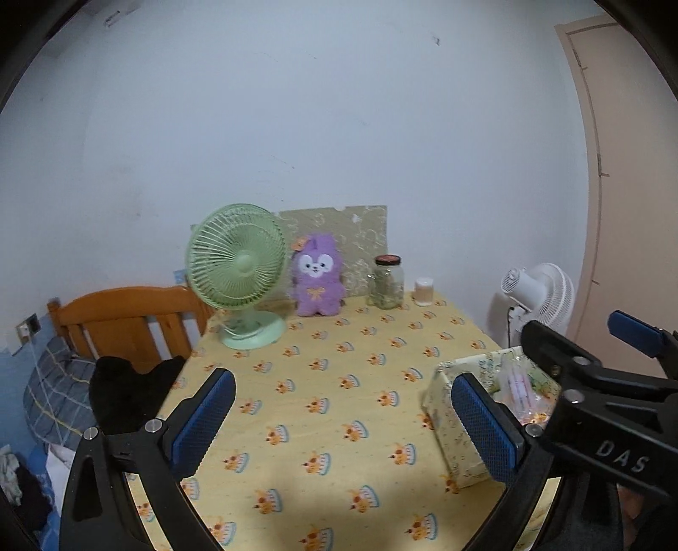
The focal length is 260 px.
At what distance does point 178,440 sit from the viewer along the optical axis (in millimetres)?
61

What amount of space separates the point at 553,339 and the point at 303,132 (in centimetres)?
74.2

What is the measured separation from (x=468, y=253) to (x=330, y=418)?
0.72 meters

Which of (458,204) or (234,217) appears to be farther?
(458,204)

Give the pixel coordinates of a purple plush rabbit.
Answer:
[315, 275]

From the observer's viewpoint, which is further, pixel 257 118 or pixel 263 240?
pixel 257 118

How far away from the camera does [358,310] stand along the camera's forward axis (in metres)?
0.73

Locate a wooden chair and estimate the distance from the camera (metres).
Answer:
(122, 318), 0.705 metres

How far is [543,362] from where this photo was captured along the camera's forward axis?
0.09m

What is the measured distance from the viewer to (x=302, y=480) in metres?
0.27

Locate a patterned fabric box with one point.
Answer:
[449,407]

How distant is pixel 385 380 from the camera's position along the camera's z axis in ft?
1.49

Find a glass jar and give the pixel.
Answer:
(387,282)

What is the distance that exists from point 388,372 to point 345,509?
27.9 centimetres

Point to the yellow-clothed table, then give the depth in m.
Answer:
(330, 382), 0.461 m

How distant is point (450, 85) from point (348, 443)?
991 mm

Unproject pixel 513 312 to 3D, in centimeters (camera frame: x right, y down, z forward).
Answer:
(58.7, 5.3, 75.1)

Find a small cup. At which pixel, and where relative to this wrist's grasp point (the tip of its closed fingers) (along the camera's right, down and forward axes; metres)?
(424, 291), offset (0.236, -0.049, 0.589)

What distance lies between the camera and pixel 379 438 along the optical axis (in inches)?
13.14

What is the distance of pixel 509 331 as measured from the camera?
0.78 meters

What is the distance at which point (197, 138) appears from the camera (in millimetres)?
573

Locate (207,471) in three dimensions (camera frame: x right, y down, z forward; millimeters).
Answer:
(-189, 246, 269)

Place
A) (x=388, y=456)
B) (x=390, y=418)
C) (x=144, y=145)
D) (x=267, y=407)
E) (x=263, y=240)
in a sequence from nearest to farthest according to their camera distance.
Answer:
1. (x=388, y=456)
2. (x=390, y=418)
3. (x=267, y=407)
4. (x=263, y=240)
5. (x=144, y=145)
